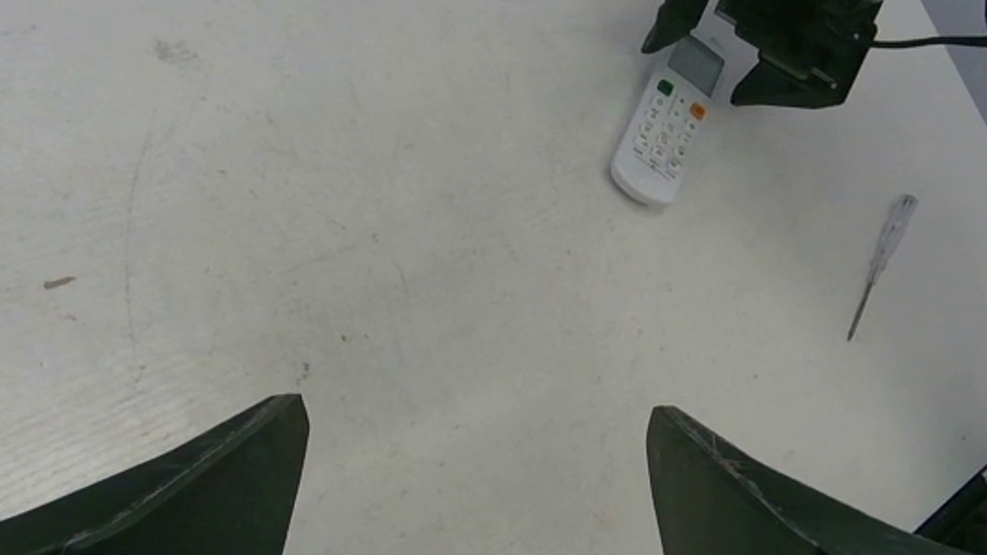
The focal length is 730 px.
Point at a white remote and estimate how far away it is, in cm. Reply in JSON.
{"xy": [652, 158], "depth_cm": 44.6}
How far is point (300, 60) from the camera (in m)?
0.387
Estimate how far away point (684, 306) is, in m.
0.452
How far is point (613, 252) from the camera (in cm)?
44.0
